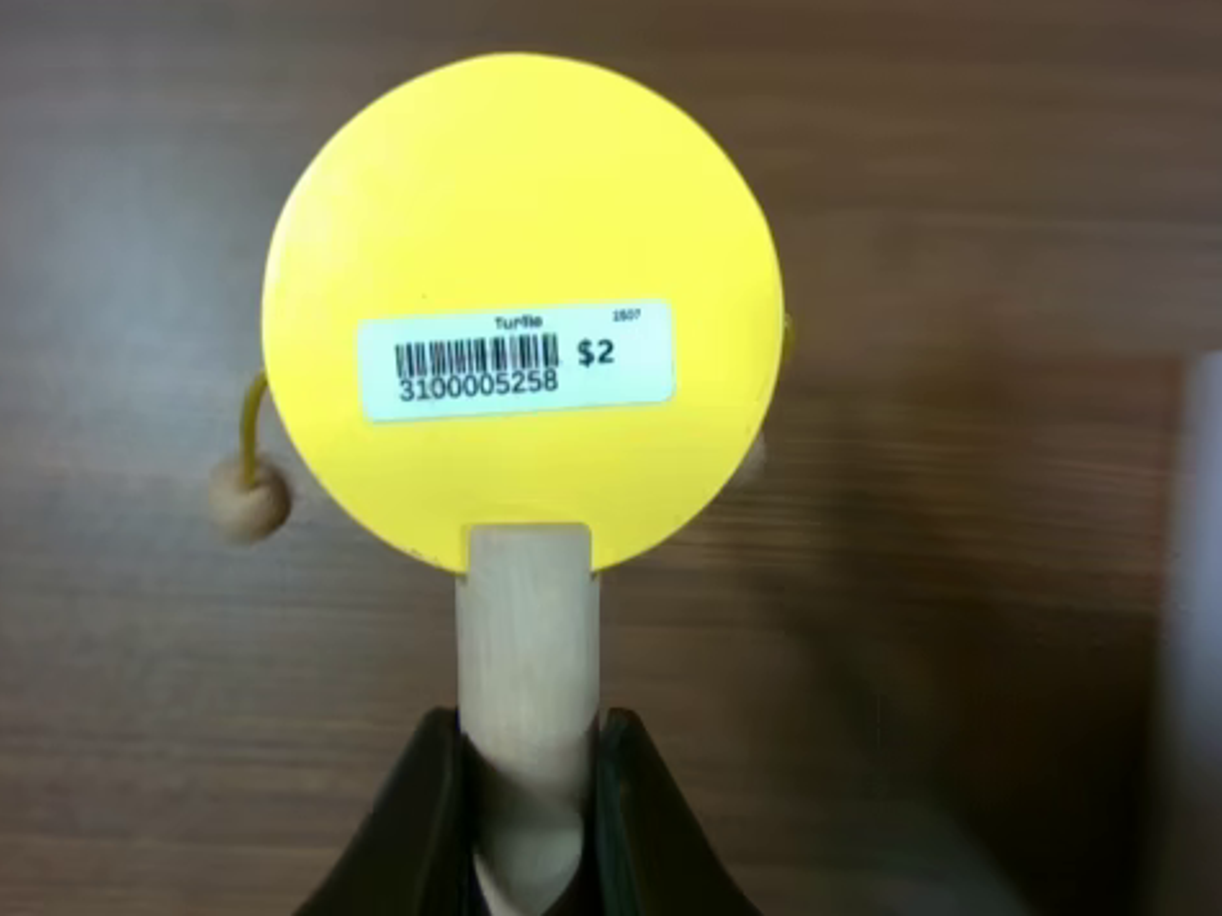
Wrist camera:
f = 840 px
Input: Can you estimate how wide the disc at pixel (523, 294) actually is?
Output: 53 mm.
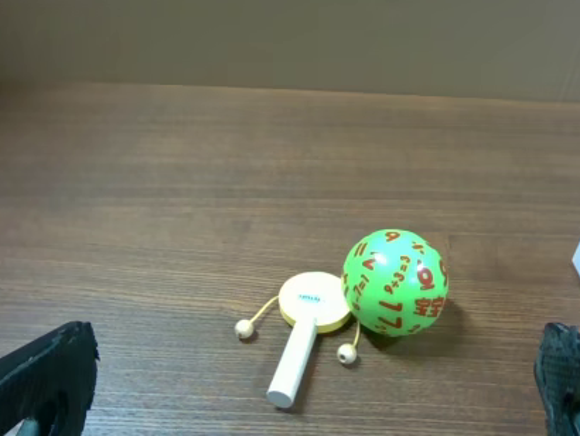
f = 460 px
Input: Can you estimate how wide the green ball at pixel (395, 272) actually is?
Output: 62 mm.
